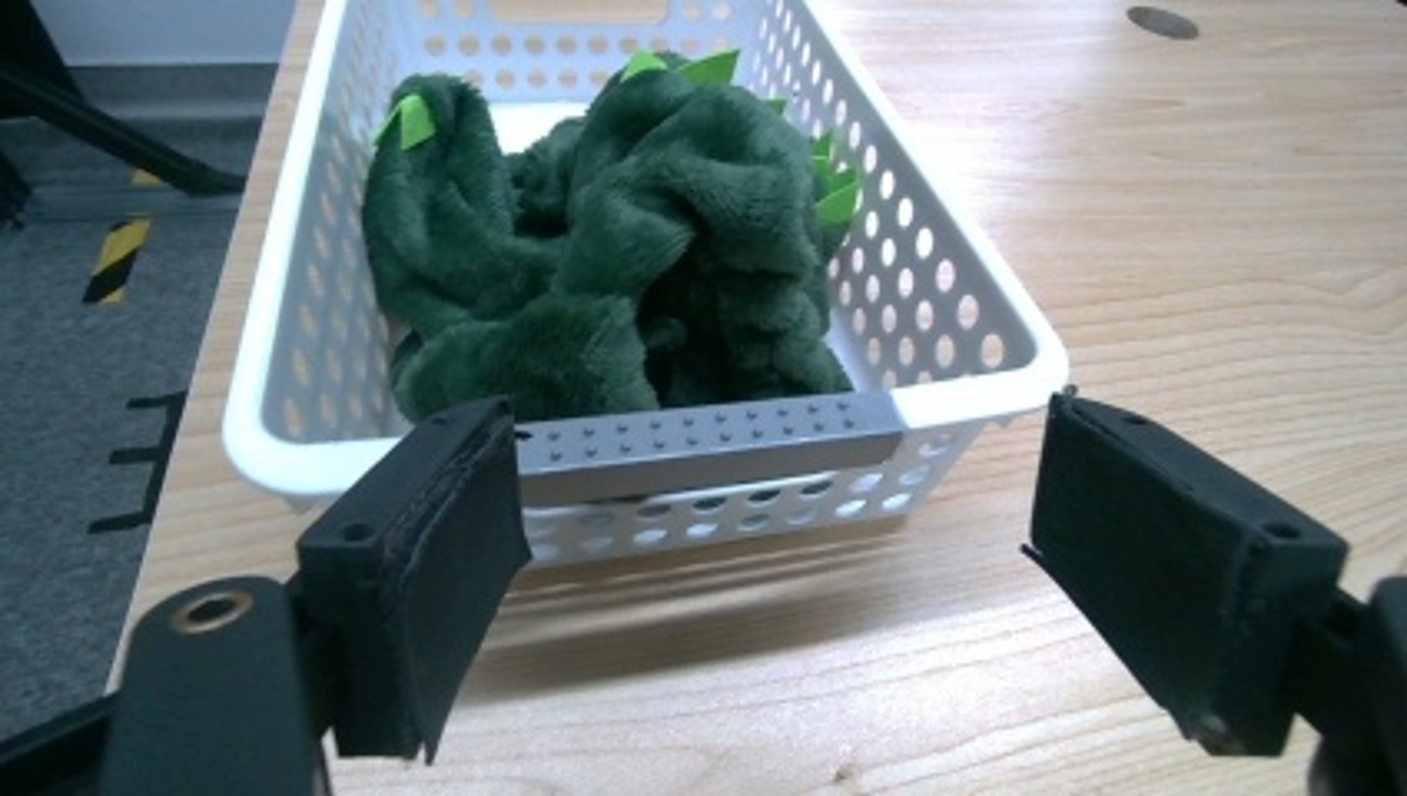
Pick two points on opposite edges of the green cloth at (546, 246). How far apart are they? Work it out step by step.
Actual span ≈ 15.1 cm
Edge pixels: (370, 251), (841, 238)
Apparent span = sqrt((841 - 370)^2 + (251 - 238)^2) = 471 px
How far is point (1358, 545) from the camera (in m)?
0.229
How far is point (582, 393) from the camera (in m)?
0.148
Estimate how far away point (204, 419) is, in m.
0.216
